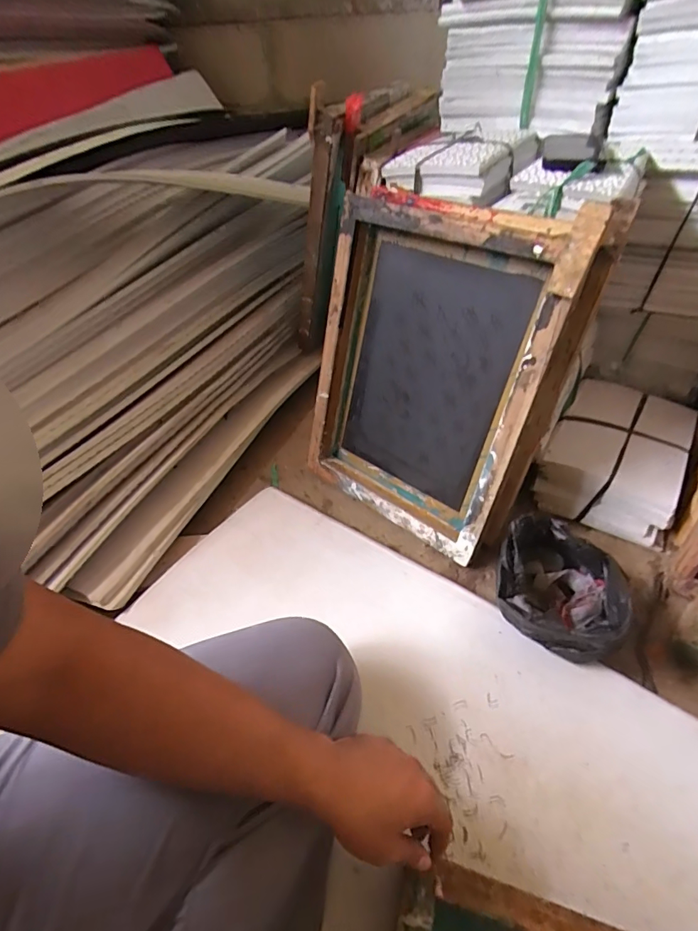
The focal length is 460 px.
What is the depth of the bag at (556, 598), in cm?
60.5
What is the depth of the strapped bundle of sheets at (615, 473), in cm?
81.7
